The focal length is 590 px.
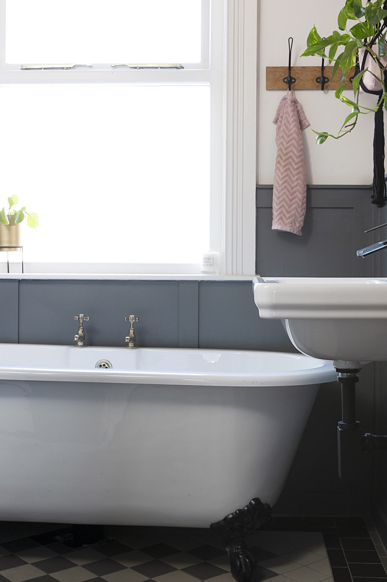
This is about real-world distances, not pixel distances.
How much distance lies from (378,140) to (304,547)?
150 cm

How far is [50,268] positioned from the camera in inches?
110

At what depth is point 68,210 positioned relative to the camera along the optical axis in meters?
2.85

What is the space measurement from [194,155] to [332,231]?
0.74 m

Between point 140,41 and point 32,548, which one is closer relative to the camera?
point 32,548

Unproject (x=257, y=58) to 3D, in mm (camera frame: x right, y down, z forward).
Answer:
(282, -1020, 2550)

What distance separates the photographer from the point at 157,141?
277cm

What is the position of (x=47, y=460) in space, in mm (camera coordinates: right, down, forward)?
(-457, 531, 1917)

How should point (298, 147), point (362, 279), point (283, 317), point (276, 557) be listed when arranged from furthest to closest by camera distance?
point (298, 147)
point (276, 557)
point (362, 279)
point (283, 317)

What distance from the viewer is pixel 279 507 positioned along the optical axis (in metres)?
2.48

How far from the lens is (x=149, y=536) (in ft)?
7.29

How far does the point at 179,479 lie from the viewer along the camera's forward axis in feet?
6.15

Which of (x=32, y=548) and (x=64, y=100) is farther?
(x=64, y=100)

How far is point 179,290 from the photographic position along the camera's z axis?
8.42 ft

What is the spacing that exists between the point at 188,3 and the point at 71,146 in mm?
870

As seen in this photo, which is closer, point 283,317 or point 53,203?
point 283,317

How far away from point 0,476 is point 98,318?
847 mm

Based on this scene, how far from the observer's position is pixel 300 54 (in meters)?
2.51

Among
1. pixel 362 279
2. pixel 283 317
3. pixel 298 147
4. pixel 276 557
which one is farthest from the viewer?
pixel 298 147

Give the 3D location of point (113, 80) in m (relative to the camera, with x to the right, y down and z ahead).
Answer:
(-0.37, -0.98, 2.72)

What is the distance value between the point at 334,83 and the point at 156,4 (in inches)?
36.9

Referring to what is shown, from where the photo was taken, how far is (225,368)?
243 cm

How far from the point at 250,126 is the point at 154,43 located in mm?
645
